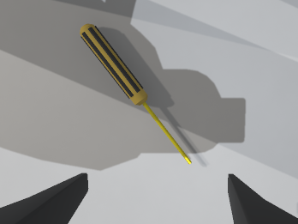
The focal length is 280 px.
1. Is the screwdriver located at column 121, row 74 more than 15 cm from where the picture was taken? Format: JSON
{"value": true}
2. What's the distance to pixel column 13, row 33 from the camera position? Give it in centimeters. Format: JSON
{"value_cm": 25.7}
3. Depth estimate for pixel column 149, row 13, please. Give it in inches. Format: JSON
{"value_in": 9.2}
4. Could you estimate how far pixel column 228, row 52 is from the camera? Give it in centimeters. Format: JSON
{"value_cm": 22.9}
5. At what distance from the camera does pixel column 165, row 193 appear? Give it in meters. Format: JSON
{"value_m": 0.267}
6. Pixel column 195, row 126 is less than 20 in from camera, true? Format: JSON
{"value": true}
